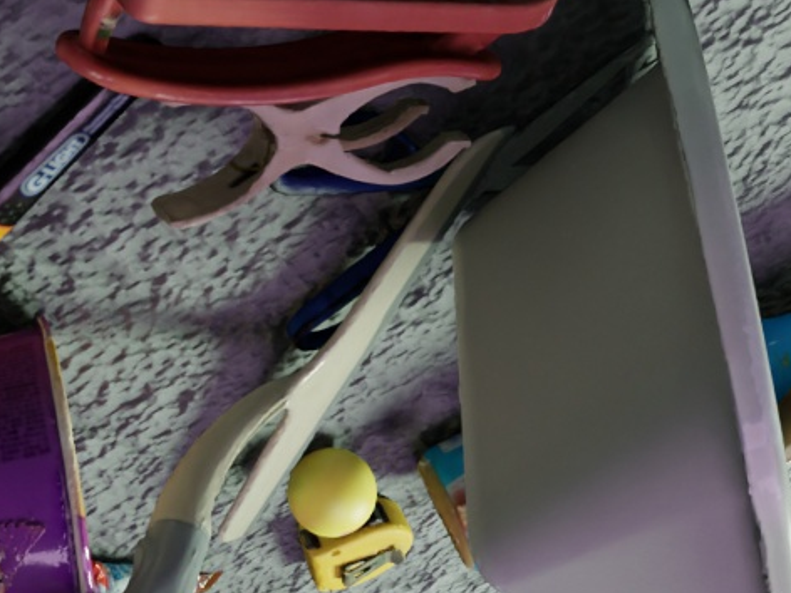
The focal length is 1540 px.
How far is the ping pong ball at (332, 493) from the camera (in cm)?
69.1
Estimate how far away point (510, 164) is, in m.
0.545
